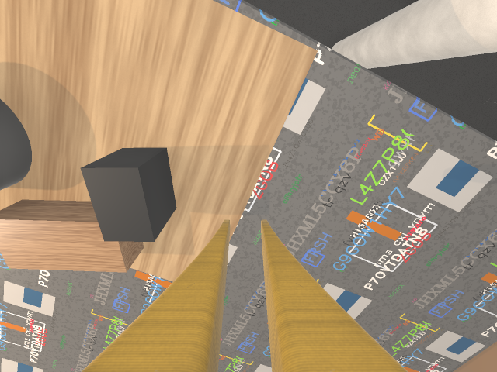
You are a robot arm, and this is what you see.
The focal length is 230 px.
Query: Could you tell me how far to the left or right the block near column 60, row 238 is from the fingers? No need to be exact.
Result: 17 cm to the left
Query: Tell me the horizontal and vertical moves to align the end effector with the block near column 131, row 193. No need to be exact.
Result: 8 cm to the left / 0 cm up
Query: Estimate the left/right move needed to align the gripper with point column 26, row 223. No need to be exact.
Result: 20 cm to the left
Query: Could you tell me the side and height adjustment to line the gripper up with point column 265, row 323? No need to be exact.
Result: 2 cm to the right / 21 cm down
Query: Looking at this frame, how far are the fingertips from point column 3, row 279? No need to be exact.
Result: 35 cm
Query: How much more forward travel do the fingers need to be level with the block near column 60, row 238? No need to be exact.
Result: 6 cm
